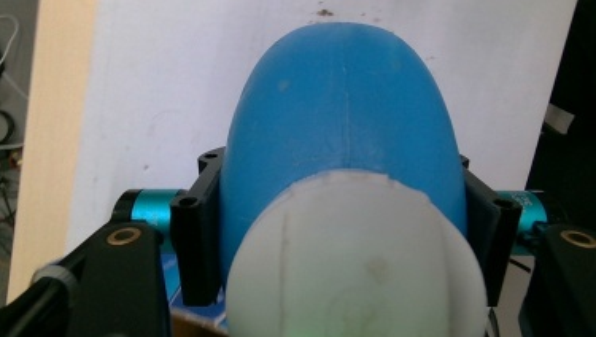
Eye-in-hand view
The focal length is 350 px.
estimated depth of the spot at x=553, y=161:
0.473 meters
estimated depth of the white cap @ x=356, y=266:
0.057 meters
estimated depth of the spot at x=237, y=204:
0.082 meters
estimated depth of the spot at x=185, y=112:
0.389 meters
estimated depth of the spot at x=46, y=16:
0.416 meters
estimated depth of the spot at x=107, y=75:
0.397 meters
